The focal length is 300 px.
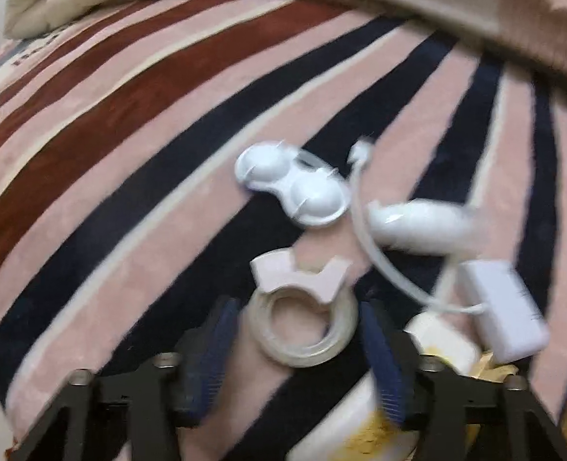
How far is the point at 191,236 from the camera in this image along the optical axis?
5.66 inches

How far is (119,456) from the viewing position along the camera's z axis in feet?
0.295

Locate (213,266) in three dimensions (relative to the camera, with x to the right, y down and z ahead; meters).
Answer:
(-0.032, 0.017, 0.136)

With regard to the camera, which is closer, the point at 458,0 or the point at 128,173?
the point at 128,173

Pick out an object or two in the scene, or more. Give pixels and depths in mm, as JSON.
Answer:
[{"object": "white double-dome case", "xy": [290, 184], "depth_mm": 147}, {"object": "pink dispenser", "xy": [300, 315], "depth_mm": 125}, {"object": "white tube", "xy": [417, 219], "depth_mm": 128}]

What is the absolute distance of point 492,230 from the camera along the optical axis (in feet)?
0.463

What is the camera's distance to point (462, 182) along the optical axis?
0.158 m

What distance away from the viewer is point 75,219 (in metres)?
0.148

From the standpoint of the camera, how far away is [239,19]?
284 millimetres

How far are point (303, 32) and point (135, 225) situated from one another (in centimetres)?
25.2

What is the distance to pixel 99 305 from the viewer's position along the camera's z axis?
12.5 cm

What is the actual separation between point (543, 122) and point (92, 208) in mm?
382

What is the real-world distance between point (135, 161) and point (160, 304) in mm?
95

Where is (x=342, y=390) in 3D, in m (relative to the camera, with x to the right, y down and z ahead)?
(0.023, 0.064, 0.108)

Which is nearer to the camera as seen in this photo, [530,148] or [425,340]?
[425,340]

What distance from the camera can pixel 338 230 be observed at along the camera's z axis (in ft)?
0.474

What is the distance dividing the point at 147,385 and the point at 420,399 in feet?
0.245
